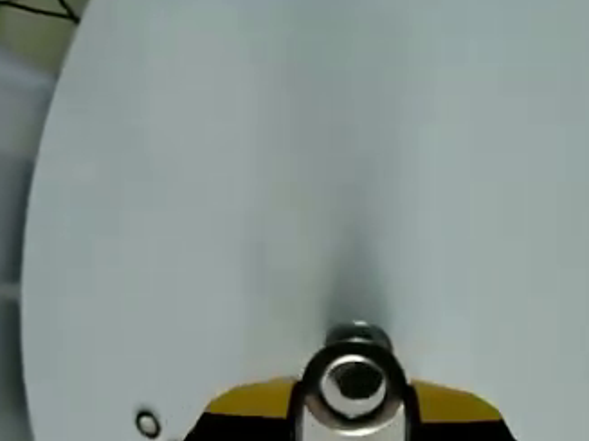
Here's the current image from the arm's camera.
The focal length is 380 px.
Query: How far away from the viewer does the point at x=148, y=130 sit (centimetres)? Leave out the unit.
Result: 23.9
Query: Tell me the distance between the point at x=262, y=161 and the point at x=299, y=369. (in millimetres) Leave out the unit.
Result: 120
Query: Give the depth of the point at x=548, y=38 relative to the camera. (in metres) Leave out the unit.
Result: 0.214
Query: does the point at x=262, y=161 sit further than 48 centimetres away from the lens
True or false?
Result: false
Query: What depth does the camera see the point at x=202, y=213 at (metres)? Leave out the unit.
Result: 0.221
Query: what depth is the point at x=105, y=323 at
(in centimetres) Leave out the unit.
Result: 21.7
